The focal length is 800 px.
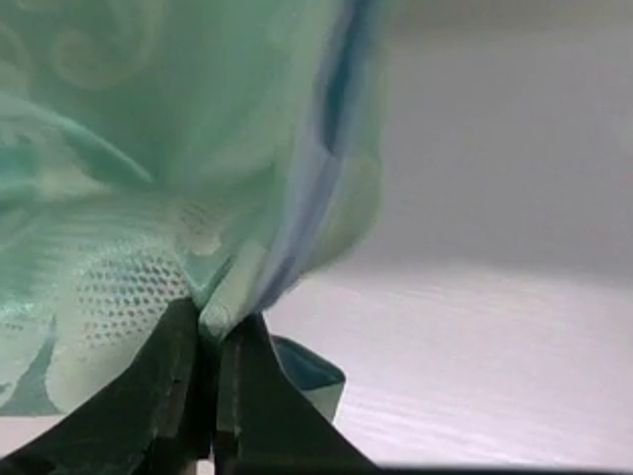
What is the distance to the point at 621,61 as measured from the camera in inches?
10.24

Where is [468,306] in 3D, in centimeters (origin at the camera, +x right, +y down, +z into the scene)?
(5.5, 2.5, 29.8)

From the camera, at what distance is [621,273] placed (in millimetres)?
273

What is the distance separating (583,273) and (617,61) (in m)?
0.071

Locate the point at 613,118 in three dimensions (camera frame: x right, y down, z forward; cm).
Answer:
(9.6, -3.9, 26.4)

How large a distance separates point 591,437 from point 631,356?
3.4cm

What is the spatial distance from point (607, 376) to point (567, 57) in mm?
109

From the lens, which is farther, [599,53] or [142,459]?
[599,53]

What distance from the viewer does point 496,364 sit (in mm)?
298

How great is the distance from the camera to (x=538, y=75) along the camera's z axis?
271 mm

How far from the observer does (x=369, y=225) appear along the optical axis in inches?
11.91

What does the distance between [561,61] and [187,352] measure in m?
0.198

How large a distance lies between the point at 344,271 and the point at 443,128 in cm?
6.9

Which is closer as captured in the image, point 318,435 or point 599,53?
point 318,435

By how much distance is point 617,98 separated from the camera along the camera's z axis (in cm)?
26.3

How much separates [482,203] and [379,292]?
0.054m

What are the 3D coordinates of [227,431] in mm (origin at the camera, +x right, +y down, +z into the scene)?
(-10, 21, 86)

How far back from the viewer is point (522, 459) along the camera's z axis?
0.991 ft

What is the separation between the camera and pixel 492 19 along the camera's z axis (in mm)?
274

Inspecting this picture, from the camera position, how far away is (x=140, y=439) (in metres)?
0.082
